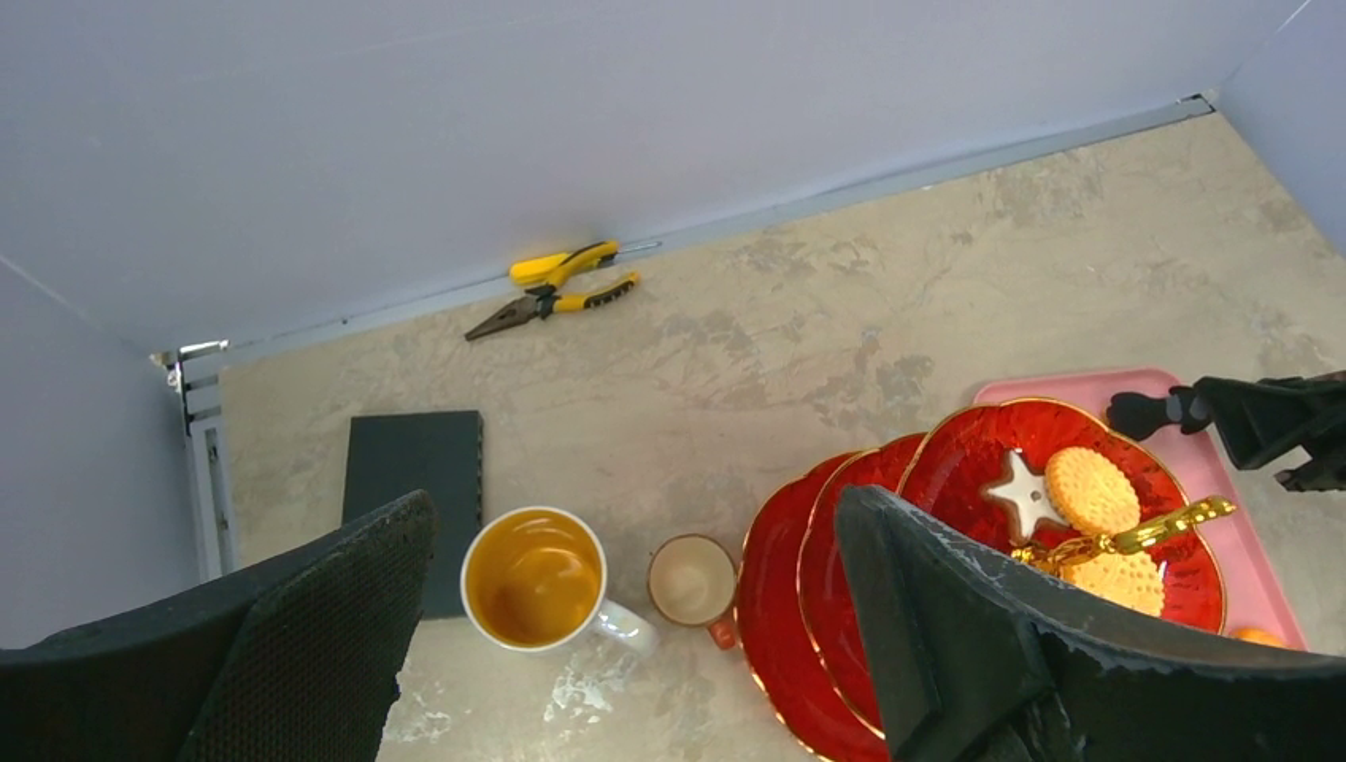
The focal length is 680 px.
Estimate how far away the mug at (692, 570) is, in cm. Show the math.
Actual span ≈ 6.9 cm
Opposite edges: (692, 534), (692, 626)
Span in the image = 626 - 534 = 92 px
Distance = focal length · actual span / span in the image = 680 · 6.9 / 92 = 51.0 cm
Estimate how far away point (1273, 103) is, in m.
0.775
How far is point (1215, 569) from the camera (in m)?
0.320
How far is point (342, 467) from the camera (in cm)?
54.9
